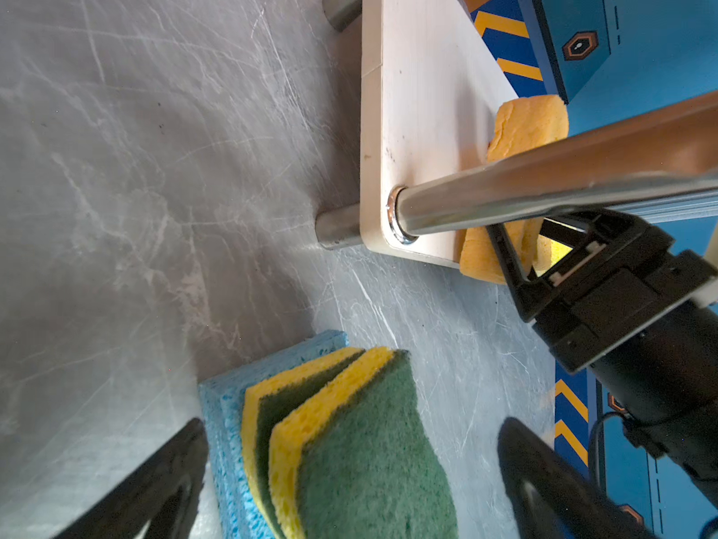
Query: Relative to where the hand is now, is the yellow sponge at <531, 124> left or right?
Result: right
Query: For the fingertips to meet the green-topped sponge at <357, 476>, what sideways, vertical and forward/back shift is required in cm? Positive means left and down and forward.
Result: [-0.2, 2.5, 0.4]
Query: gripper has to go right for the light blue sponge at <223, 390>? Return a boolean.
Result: false
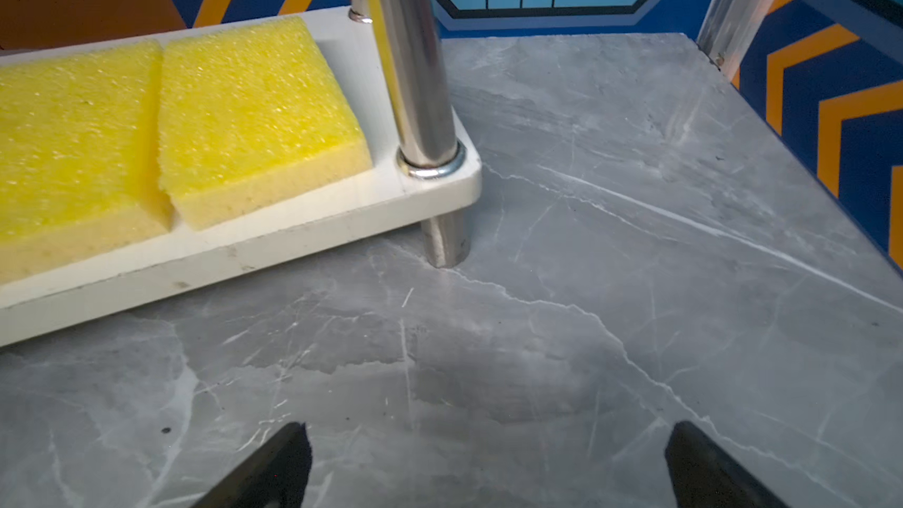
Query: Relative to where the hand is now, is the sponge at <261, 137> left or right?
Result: left
